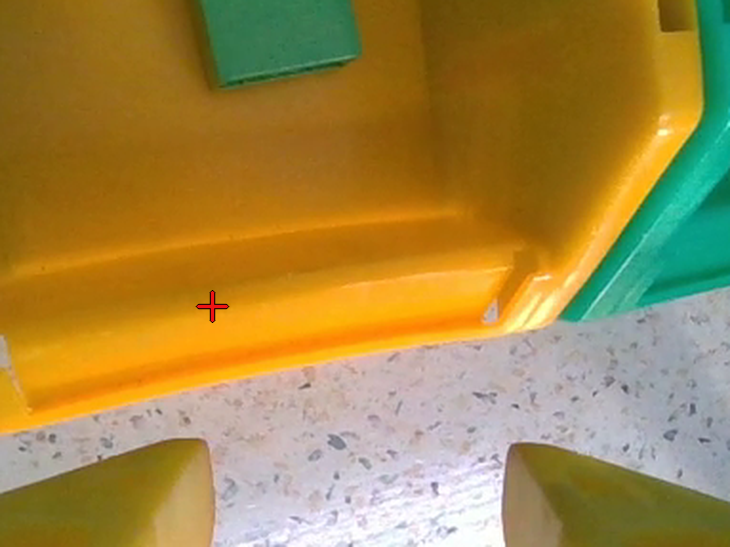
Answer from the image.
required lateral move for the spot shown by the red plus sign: left
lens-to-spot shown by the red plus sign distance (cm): 12.5
